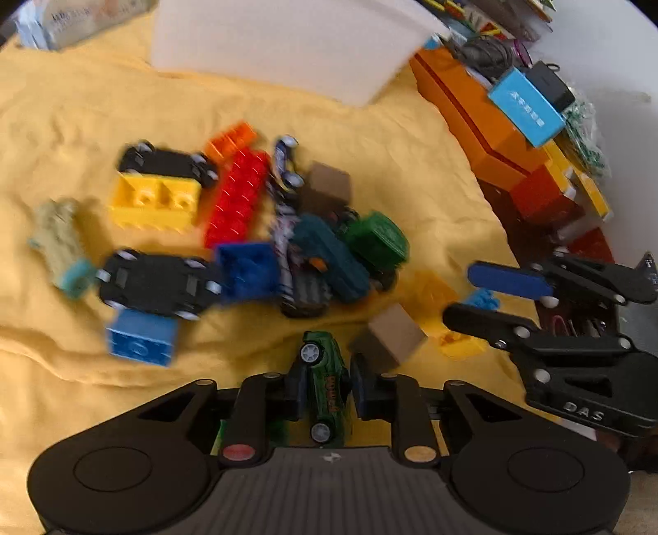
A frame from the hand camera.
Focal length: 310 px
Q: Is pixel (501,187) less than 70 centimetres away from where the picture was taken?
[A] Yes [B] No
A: A
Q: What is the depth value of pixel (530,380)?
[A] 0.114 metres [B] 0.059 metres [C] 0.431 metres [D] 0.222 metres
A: A
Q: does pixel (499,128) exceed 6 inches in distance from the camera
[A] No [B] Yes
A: B
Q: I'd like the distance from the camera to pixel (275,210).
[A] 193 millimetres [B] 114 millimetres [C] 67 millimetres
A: A
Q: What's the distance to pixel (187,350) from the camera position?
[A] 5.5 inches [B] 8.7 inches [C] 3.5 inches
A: A
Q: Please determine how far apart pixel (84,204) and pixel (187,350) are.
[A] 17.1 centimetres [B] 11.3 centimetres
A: B
